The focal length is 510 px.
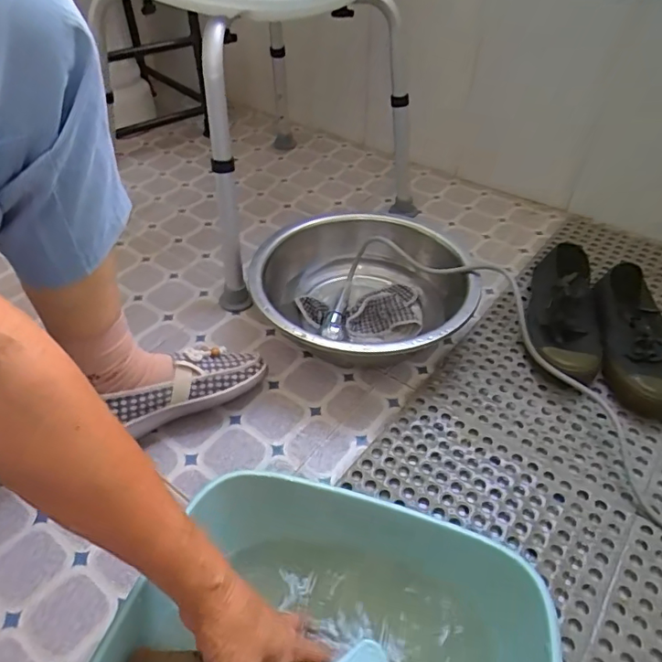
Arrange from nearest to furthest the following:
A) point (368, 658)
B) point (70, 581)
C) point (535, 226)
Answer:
1. point (368, 658)
2. point (70, 581)
3. point (535, 226)

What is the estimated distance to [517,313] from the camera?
0.82 metres

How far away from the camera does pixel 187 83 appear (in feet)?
4.55

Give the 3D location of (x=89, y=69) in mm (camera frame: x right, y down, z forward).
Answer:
(-191, -207, 403)

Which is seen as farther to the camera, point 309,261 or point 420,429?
point 309,261

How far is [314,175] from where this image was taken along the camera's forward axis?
3.952 feet

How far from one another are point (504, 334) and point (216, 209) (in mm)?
616

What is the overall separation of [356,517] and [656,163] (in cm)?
125.0

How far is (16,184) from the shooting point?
0.40 metres

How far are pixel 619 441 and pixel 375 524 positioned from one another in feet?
1.25

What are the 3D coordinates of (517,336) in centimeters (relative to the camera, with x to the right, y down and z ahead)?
(28.7, 0.8, 78.2)

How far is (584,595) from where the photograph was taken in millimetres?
514

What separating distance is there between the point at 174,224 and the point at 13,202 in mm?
629

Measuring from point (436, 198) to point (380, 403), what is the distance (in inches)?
24.22

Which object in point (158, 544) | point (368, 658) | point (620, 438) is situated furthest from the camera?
point (620, 438)

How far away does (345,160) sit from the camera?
1271mm

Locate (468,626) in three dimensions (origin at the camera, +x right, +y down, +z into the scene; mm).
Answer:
(117, 251, 432)

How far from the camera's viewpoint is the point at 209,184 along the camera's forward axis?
1145 millimetres

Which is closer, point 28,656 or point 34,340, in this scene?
point 34,340

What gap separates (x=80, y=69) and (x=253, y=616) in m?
0.43

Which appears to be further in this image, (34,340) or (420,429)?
(420,429)

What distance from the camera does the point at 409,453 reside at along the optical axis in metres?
0.63

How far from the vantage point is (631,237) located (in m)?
0.99
